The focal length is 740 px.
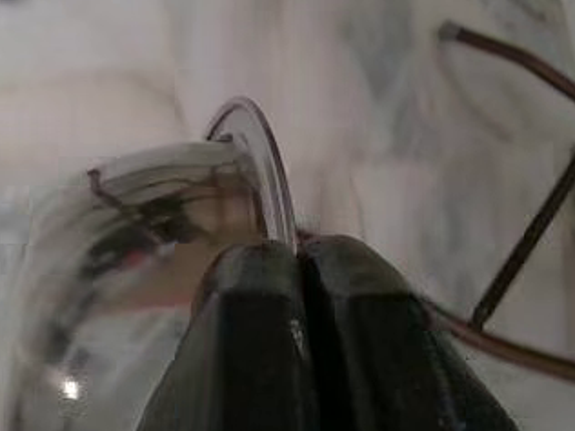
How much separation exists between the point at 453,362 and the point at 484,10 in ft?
3.504

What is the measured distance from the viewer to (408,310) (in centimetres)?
7.3

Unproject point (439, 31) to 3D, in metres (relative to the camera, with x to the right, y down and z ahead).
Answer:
(0.202, -0.245, 1.004)

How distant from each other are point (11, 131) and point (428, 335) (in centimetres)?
69.5

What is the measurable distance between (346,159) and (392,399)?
829 millimetres

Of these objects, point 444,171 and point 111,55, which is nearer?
point 111,55

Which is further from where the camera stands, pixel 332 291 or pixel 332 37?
pixel 332 37

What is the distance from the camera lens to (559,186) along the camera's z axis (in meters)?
0.843

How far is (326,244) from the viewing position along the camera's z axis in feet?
0.306

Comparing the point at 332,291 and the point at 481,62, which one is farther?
the point at 481,62

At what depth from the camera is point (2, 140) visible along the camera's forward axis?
0.693 metres

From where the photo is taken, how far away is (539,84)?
1.083 m

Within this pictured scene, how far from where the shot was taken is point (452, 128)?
3.218ft

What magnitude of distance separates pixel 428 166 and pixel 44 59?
48.4 cm

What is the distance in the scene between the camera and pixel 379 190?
2.958ft

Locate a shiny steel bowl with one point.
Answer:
(70,379)

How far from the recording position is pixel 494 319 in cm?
94.5

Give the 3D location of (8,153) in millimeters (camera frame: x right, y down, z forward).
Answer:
(-268, -58, 693)
